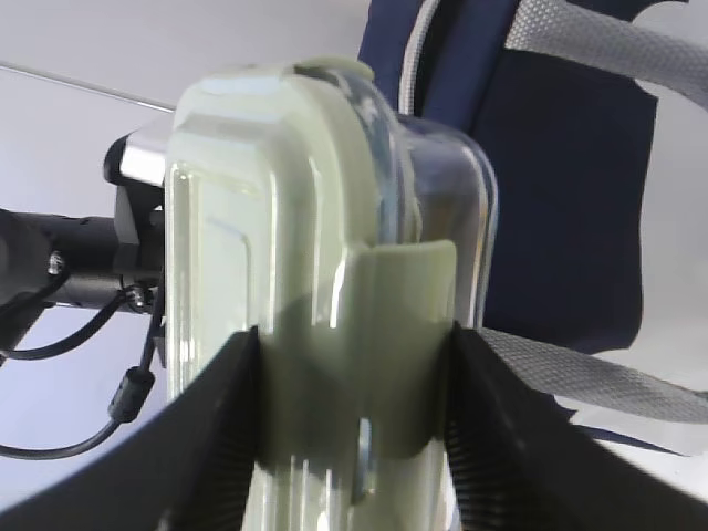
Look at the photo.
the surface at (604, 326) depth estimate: 0.236 metres
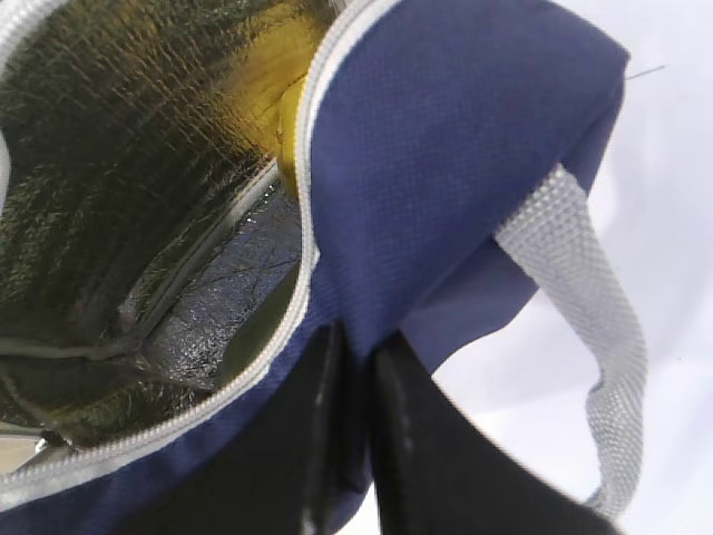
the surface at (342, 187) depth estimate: 0.111 metres
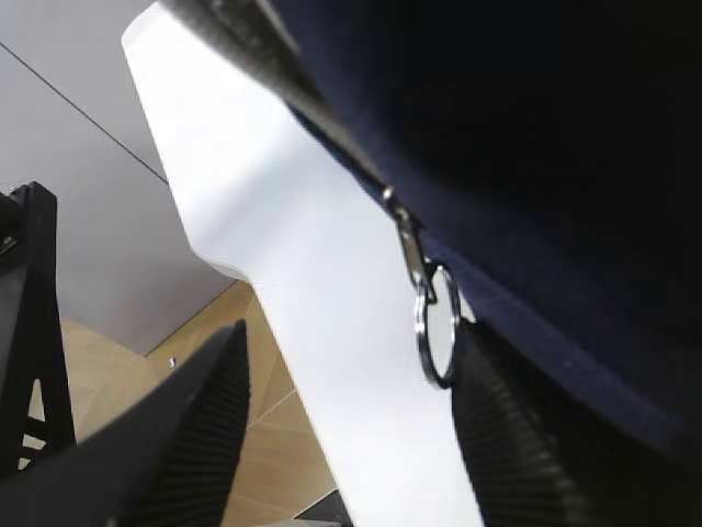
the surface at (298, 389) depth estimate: 0.249 metres
